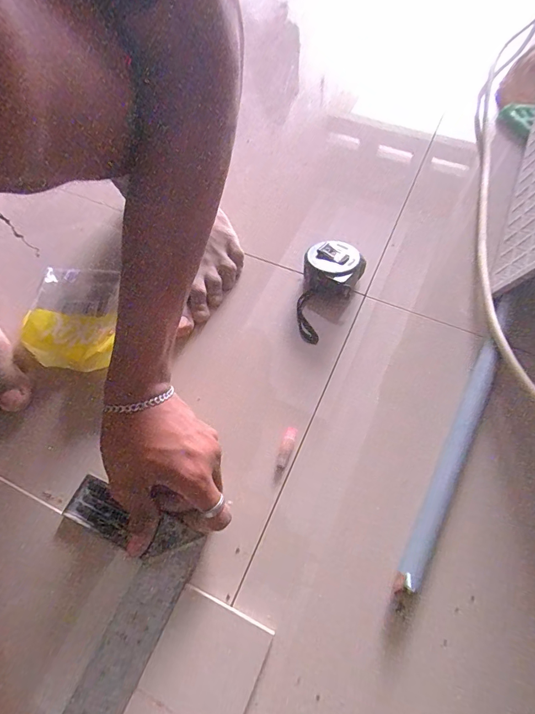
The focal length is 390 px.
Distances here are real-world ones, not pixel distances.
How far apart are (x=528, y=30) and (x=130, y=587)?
94.2 centimetres

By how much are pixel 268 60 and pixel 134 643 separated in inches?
30.72

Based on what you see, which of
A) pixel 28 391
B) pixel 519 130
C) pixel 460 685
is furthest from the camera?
pixel 519 130

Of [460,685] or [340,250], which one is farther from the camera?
[340,250]

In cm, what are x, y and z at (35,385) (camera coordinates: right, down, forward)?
(-24.0, 3.0, 40.5)

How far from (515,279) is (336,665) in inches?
15.24

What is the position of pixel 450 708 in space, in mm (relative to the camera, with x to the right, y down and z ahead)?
(135, 258, 284)

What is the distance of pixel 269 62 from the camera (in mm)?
621

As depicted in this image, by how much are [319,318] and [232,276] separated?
119mm

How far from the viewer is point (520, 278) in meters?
0.385

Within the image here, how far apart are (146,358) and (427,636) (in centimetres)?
31.5

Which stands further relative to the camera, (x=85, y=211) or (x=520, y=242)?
(x=85, y=211)

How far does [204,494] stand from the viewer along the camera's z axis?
0.988 ft

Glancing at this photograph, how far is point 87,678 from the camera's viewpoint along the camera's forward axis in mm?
296

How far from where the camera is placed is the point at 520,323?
42.7 centimetres

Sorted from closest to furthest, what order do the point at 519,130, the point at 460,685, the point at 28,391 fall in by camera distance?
the point at 460,685 < the point at 28,391 < the point at 519,130

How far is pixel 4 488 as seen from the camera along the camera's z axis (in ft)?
1.206

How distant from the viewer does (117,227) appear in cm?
53.7

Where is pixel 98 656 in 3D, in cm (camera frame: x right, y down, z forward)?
(-13.0, 23.0, 30.1)

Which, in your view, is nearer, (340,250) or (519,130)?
(340,250)

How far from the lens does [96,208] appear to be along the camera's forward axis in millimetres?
531

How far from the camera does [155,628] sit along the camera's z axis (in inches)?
12.23

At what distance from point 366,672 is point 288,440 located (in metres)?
0.187
